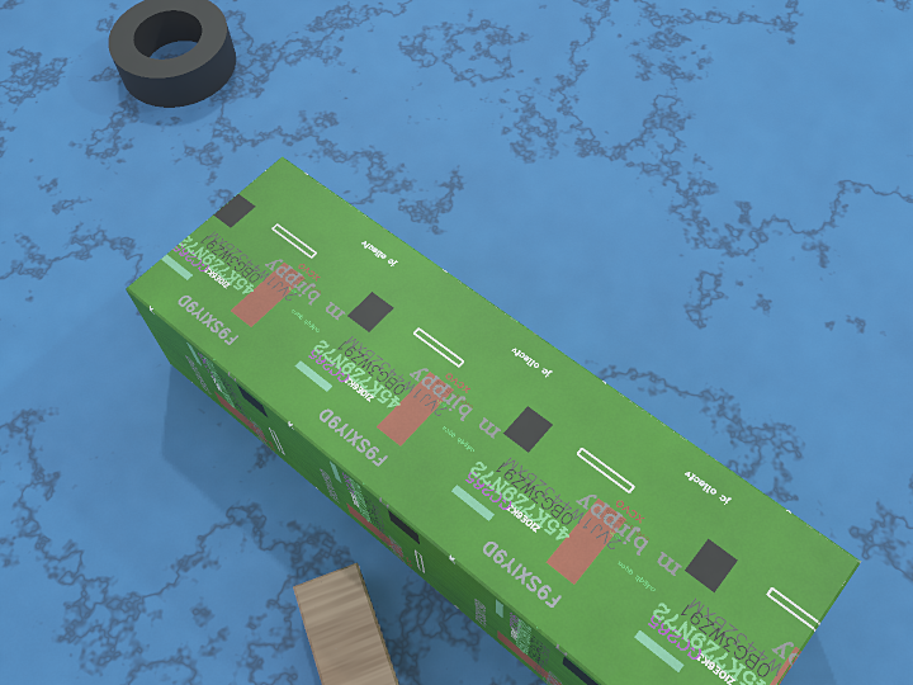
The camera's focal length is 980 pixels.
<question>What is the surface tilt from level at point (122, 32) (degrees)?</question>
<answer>~0°.</answer>
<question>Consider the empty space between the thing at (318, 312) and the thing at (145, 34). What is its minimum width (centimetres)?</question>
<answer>~10 cm.</answer>
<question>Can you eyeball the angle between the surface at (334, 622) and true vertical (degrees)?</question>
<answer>~90°.</answer>
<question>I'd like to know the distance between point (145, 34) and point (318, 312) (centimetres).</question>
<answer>~22 cm.</answer>
